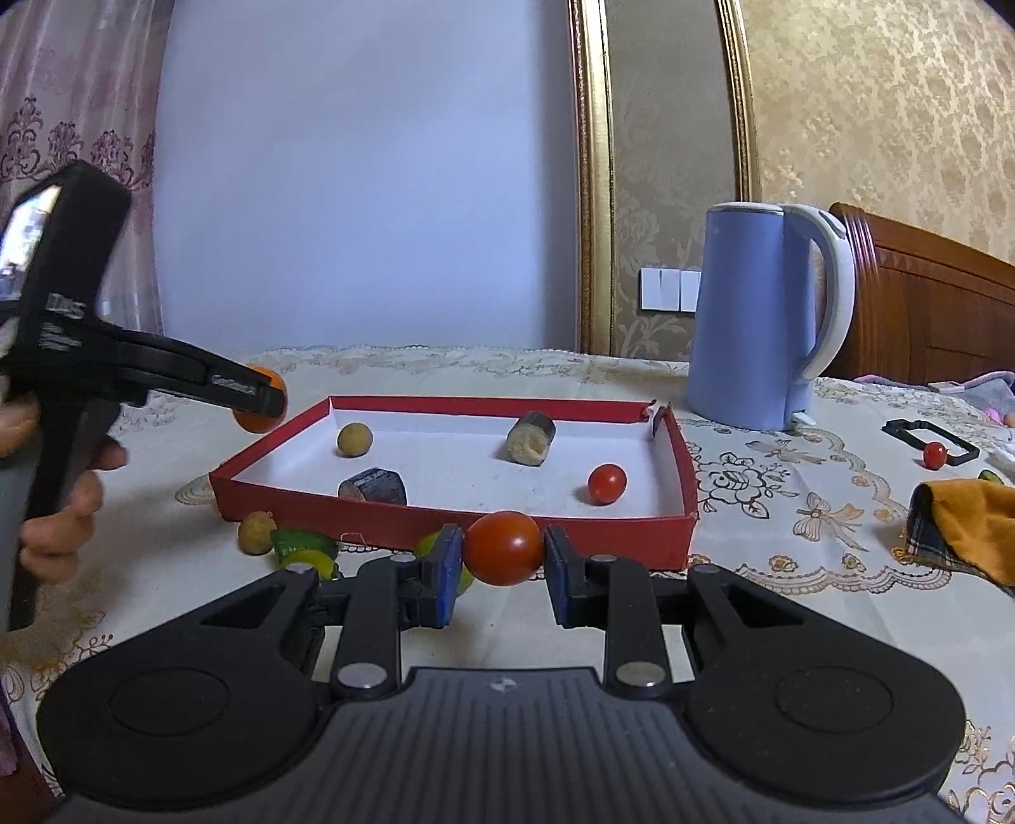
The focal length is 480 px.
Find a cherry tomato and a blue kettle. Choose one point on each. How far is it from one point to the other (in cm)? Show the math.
Cherry tomato: pixel (502, 550), depth ≈ 13.2 cm
Blue kettle: pixel (759, 353), depth ≈ 42.5 cm
Difference in the image plane ≈ 27.9 cm
Depth difference = 42.5 - 13.2 = 29.3 cm
Total distance = sqrt(difference in the image plane^2 + depth difference^2) = sqrt(27.9^2 + 29.3^2) = 40.5 cm
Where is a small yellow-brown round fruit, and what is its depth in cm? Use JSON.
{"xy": [255, 530], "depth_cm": 25.9}
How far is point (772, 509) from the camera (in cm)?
29.7
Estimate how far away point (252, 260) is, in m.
1.104
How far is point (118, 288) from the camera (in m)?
1.013
